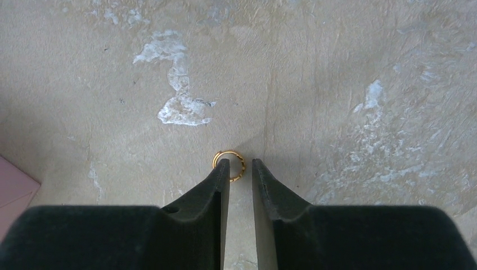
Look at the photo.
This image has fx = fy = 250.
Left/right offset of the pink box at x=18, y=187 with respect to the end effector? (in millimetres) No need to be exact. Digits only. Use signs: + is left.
+148
